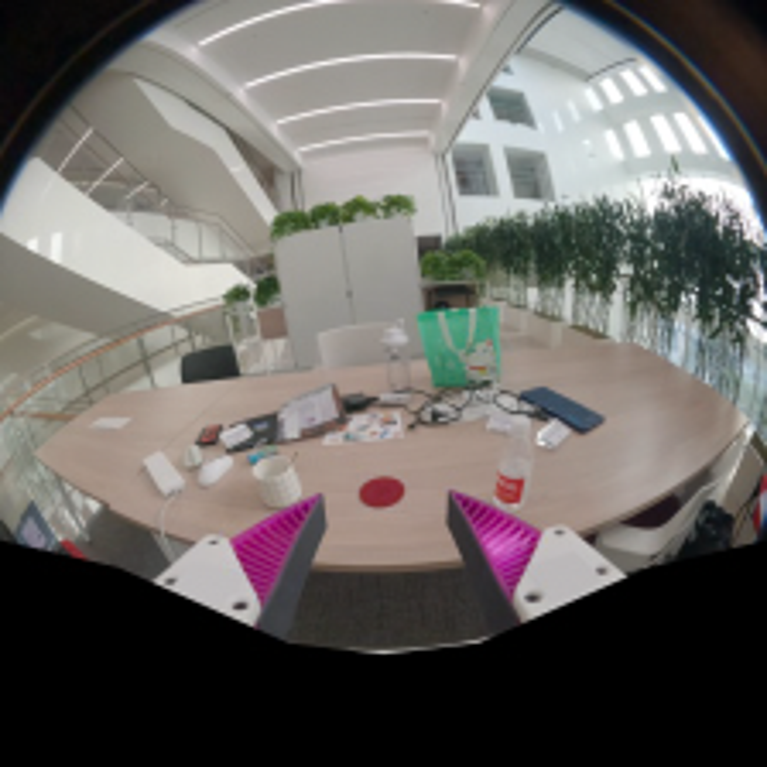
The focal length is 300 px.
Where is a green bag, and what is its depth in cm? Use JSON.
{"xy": [460, 347], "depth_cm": 90.8}
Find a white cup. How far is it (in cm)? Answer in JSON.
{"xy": [279, 481], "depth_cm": 50.2}
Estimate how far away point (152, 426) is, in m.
0.923
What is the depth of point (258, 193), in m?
4.833
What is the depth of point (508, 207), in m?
5.623
